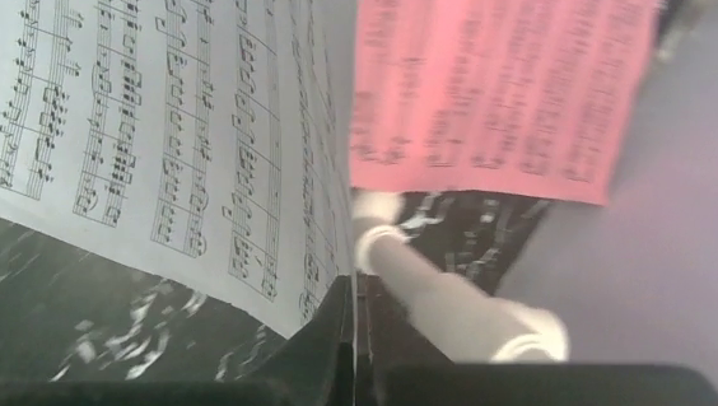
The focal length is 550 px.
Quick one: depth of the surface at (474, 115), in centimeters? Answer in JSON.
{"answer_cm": 37.4}

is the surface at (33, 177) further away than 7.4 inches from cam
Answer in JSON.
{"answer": true}

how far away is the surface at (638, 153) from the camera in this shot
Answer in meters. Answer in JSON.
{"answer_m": 0.455}

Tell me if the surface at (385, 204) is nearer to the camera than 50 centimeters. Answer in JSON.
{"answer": true}

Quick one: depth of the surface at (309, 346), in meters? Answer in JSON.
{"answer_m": 0.091}

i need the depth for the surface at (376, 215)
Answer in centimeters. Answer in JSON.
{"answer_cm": 33.8}

